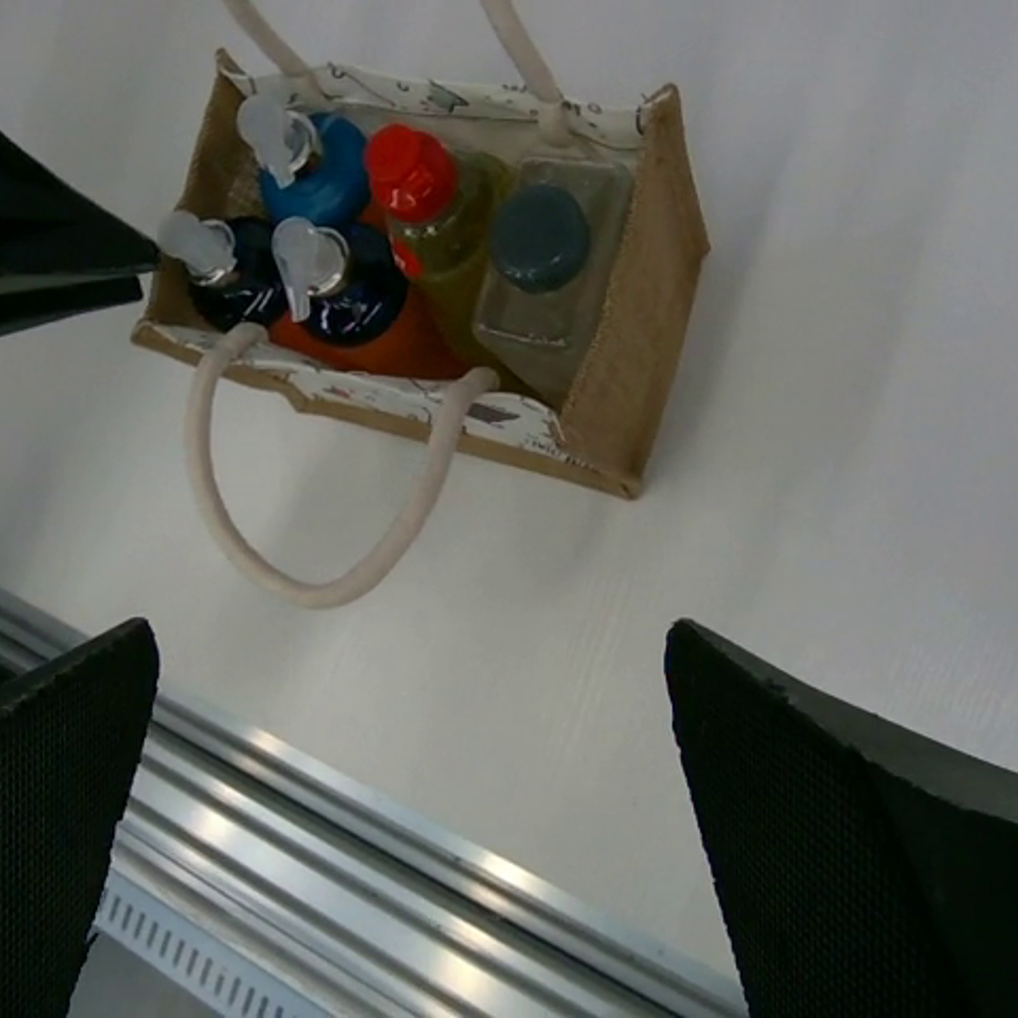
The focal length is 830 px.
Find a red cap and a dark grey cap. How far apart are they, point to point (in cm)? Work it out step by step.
Red cap: at (412, 170), depth ~ 28.1 cm
Dark grey cap: at (539, 234), depth ~ 28.6 cm
Gap in the image plane ~ 4.8 cm
Depth gap = 28.6 - 28.1 = 0.5 cm
Straight-line distance = sqrt(gap in the image plane**2 + depth gap**2) = sqrt(4.8**2 + 0.5**2) = 4.8 cm
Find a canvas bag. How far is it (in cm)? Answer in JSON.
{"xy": [594, 444], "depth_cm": 33.6}
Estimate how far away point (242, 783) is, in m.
0.517
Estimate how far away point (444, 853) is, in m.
0.466
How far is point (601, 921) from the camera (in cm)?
43.2
